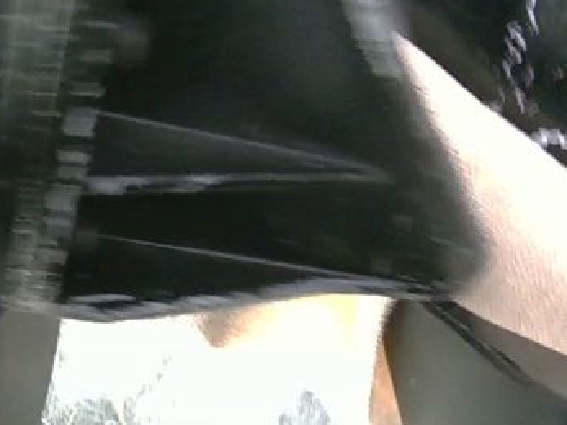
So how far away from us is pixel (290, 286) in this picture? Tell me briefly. Measured from the camera, pixel (290, 286) is 10.3 cm away.
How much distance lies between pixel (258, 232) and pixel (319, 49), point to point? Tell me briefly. Measured in 3D, the distance from pixel (258, 232) to pixel (319, 49) is 3.1 cm.
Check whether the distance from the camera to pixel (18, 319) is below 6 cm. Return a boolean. false
